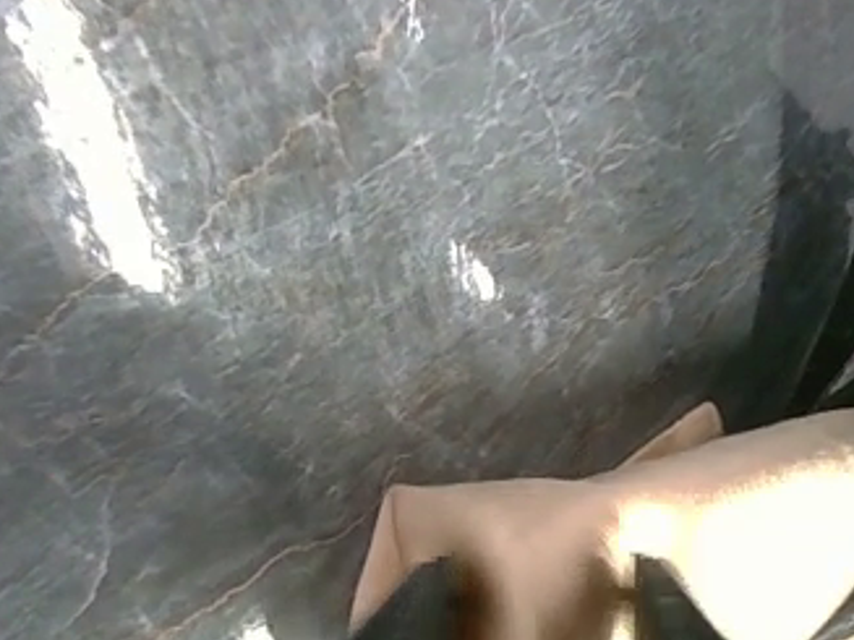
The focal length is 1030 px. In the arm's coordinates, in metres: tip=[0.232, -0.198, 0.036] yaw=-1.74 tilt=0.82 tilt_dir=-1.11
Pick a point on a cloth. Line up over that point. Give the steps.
Cloth: at (771, 518)
Spot straight below the gripper: (538, 584)
Offset right in the image ~ 0.045 m
Offset up in the image ~ -0.002 m
Image right, in the arm's axes = (cos(yaw), sin(yaw)) = (cos(-1.74), sin(-1.74)) = (-0.168, -0.986)
Image up, in the arm's axes = (-sin(yaw), cos(yaw)) = (0.986, -0.168)
Move = offset right * image right + offset up * image up = 0.045 * (-0.168, -0.986) + (-0.002) * (0.986, -0.168) = (-0.010, -0.044) m
Target = tip + move = (0.232, -0.198) + (-0.010, -0.044) = (0.222, -0.242) m
Length of the move = sqrt((-0.010)**2 + (-0.044)**2) = 0.045 m
Lined up before moving (within 0.02 m)? 0.045 >= 0.02, so no
